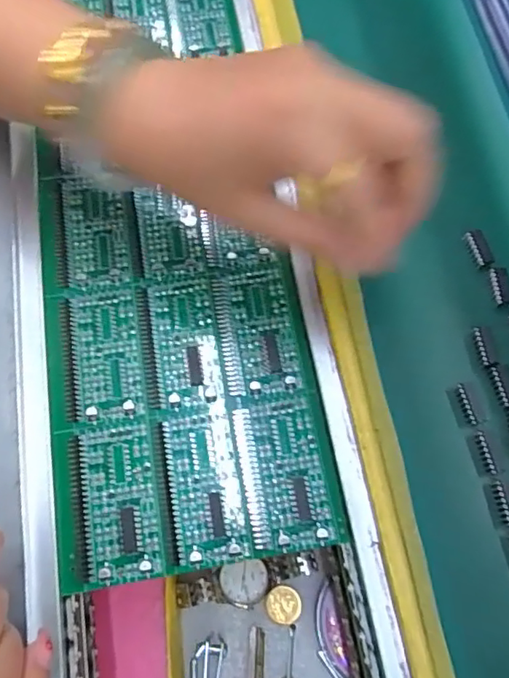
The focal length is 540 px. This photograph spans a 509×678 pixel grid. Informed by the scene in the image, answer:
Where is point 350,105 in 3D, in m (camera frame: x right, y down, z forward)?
(0.032, -0.078, 0.182)

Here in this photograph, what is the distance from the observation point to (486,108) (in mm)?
321

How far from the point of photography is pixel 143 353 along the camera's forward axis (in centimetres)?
26.4

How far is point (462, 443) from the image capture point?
0.797 feet

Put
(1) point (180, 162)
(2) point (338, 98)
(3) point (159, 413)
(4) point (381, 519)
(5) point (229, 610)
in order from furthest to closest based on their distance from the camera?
(5) point (229, 610)
(3) point (159, 413)
(4) point (381, 519)
(1) point (180, 162)
(2) point (338, 98)

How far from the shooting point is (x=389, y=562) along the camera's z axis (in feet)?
0.730

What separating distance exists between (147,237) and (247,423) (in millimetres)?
112

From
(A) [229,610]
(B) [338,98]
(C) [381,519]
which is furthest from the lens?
(A) [229,610]

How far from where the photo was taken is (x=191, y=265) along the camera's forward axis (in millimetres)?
281

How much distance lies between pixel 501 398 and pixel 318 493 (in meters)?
0.094

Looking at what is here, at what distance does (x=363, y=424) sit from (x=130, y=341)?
119 millimetres

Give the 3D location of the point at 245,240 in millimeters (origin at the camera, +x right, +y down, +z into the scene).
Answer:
(-5, -52, 287)

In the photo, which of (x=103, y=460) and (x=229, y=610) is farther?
(x=229, y=610)

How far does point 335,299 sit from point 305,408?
55 millimetres

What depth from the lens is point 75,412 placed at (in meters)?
0.252

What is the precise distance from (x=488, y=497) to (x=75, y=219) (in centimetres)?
24.5

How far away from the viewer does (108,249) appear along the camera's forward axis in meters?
0.283

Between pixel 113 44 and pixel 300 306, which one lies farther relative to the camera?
pixel 300 306

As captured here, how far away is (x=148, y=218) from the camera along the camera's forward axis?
28.8 centimetres

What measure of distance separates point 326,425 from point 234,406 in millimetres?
44

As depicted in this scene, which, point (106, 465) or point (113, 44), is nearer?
point (113, 44)

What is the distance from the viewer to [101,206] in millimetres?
292

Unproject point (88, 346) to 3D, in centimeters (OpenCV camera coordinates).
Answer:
(-8.1, 0.4, 26.4)
